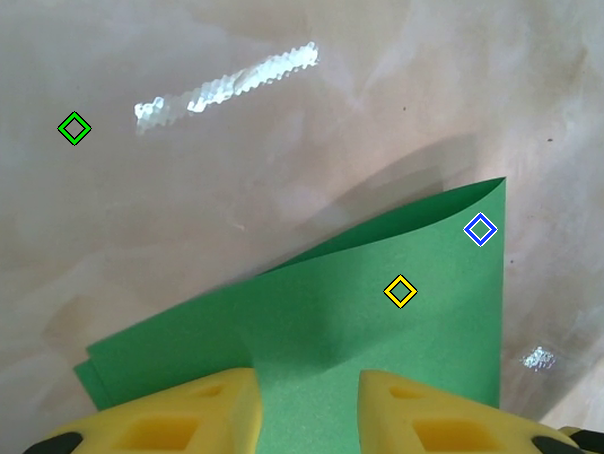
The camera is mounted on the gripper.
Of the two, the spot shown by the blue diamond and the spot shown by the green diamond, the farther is the spot shown by the blue diamond.
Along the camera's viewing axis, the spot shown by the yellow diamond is 0.10 m out.
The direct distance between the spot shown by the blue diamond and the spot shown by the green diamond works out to 0.09 m.
